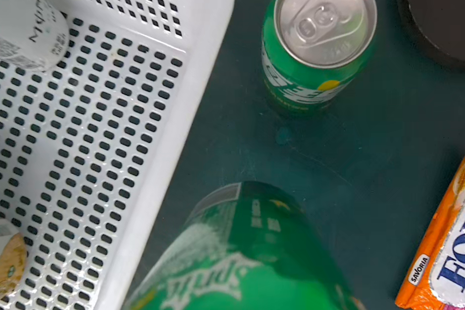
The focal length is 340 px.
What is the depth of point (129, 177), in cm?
29.7
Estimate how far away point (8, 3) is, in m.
0.226
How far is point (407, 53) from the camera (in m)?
0.302
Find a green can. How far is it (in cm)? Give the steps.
Position in the image: (321, 13)
Opposite edges: (263, 32), (372, 45)
Size in pixels = √((372 − 263)² + (45 − 32)²) = 110 px
True size ≈ 6.2 cm
Depth = focal length × true size ÷ size in pixels = 340 × 6.2 ÷ 110 = 19.2 cm
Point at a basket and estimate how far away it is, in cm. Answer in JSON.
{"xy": [57, 149], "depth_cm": 30.2}
